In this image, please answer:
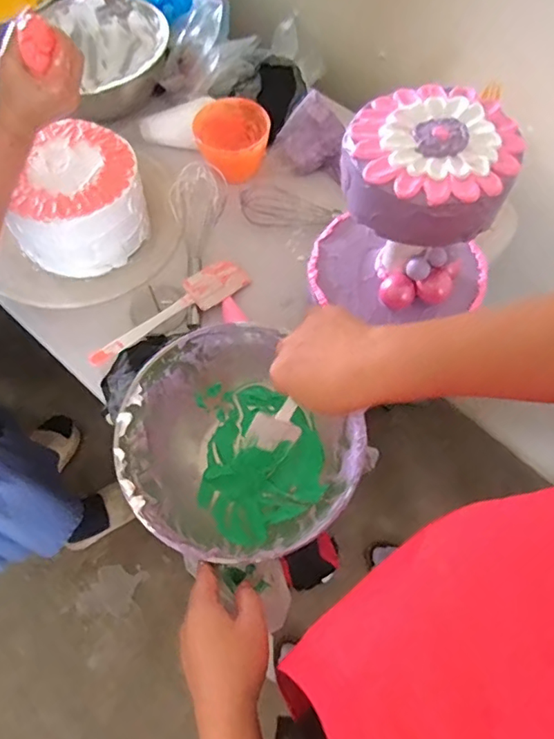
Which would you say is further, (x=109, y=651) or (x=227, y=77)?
(x=109, y=651)

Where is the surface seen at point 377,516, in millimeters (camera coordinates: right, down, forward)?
(251, 366, 1285)

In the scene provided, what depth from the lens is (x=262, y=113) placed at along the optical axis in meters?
0.767

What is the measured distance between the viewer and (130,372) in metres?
0.635

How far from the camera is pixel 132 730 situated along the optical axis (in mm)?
1129

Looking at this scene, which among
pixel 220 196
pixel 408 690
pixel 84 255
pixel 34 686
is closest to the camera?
pixel 408 690

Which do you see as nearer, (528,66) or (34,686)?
(528,66)

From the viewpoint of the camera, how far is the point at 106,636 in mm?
1194

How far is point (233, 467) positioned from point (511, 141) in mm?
418

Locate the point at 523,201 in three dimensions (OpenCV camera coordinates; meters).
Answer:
(0.396, -0.271, 0.830)

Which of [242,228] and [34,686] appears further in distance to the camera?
[34,686]

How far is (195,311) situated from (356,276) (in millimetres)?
211

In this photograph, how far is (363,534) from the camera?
1.268m

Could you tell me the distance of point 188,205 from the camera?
2.369 ft

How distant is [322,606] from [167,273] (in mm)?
886

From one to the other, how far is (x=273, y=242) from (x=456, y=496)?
0.878 metres

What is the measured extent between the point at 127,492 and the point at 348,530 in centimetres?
89.2

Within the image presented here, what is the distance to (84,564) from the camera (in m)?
1.243

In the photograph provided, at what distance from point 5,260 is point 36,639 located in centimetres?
93.1

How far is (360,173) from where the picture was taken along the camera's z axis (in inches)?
17.30

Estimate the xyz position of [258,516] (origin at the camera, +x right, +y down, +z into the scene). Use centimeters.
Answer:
(-2.0, 15.6, 55.0)

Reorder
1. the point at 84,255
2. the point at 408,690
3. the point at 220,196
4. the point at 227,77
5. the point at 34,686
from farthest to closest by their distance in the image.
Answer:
1. the point at 34,686
2. the point at 227,77
3. the point at 220,196
4. the point at 84,255
5. the point at 408,690

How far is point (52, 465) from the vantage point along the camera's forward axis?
3.354ft
